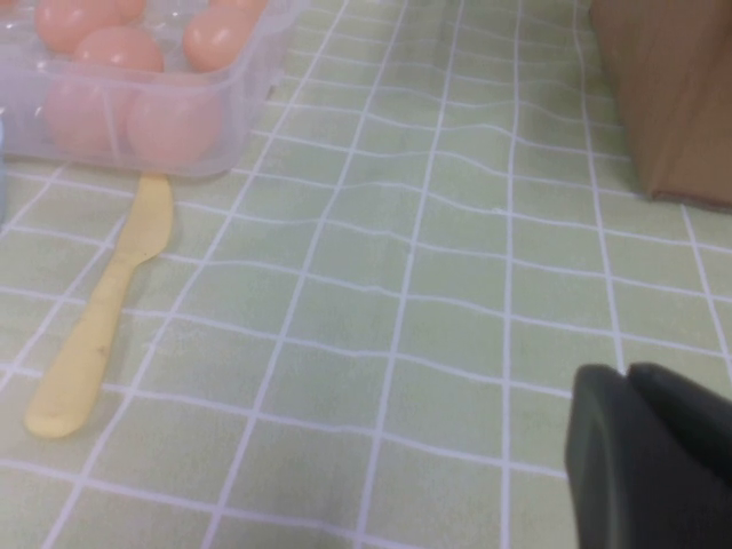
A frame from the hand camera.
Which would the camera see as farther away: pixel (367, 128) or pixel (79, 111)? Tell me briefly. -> Between pixel (79, 111) and pixel (367, 128), the one that lies farther from the camera is pixel (367, 128).
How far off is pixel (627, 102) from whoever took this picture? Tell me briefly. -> The z-distance from the camera to pixel (627, 102) is 375 millimetres.
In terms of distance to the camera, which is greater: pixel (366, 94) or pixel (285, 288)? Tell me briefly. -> Between pixel (366, 94) and pixel (285, 288), the greater distance from the camera belongs to pixel (366, 94).
